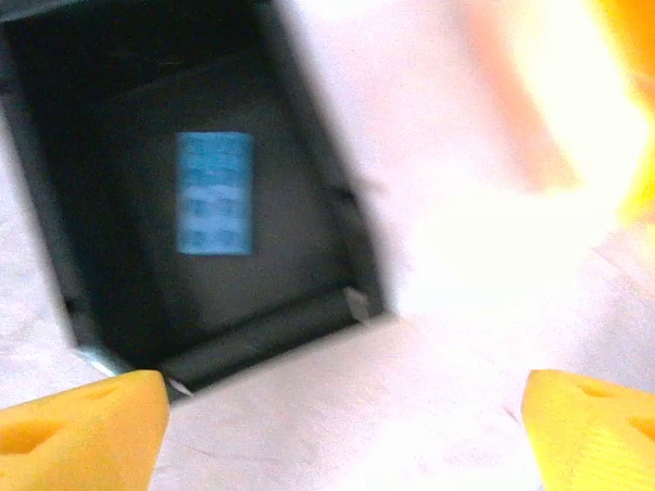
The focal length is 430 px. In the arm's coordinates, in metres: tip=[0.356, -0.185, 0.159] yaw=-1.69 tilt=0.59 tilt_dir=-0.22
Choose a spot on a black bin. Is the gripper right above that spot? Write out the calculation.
Black bin: pixel (43, 187)
Spot straight below the gripper: (328, 336)
Offset right in the picture ≈ -0.111 m
Offset up in the picture ≈ 0.062 m
Picture right, in the arm's axes = (cos(yaw), sin(yaw)) = (cos(-1.69), sin(-1.69)) = (-0.119, -0.993)
Picture up, in the arm's axes = (-sin(yaw), cos(yaw)) = (0.993, -0.119)
Move = offset right · picture right + offset up · picture up = -0.111 · (-0.119, -0.993) + 0.062 · (0.993, -0.119) = (0.075, 0.103) m
Target = tip + move = (0.356, -0.185) + (0.075, 0.103) = (0.431, -0.082) m
Length of the move = √(0.075² + 0.103²) = 0.127 m
Lined up (within 0.02 m)? 0.127 ≥ 0.02, so no
